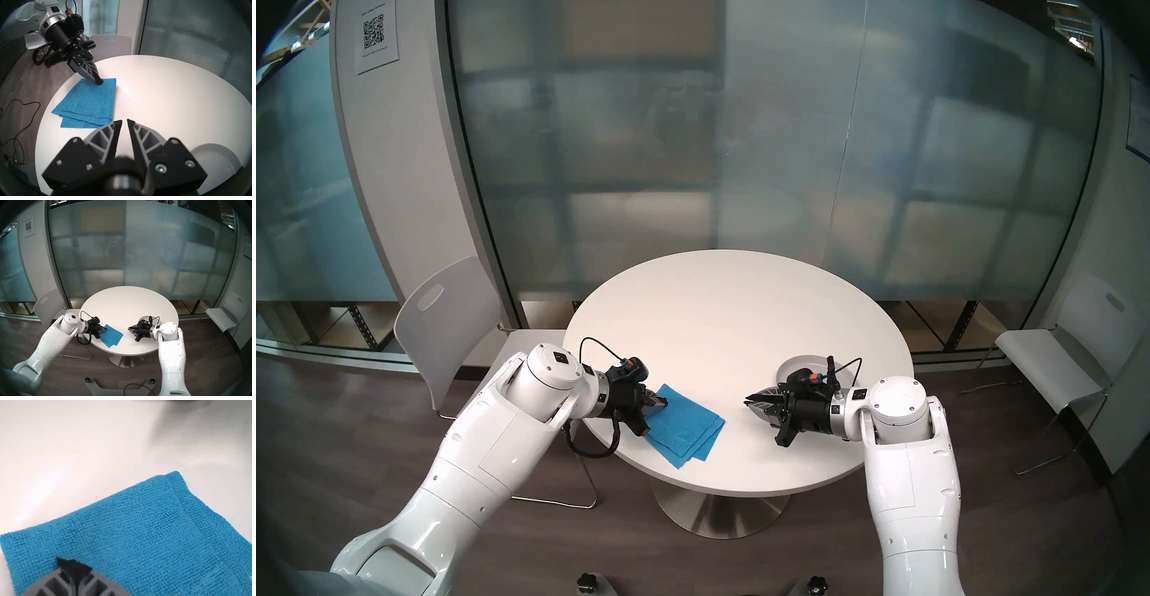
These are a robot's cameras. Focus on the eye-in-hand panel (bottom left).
distance camera to the point at x=86, y=570	0.099 m
estimated depth of the point at x=19, y=558	0.120 m
depth order the point at x=116, y=422 vs the point at x=248, y=583 - farther	the point at x=116, y=422
range to the point at x=59, y=453	0.212 m
